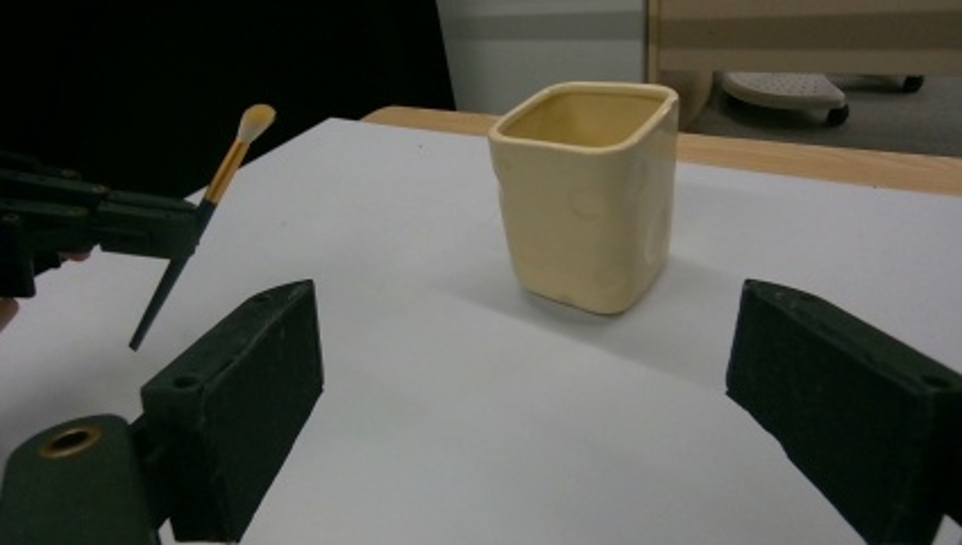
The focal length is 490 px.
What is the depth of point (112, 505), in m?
0.049
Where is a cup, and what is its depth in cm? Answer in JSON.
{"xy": [588, 194], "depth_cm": 23.2}
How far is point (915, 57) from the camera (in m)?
1.065
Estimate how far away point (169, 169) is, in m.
1.276
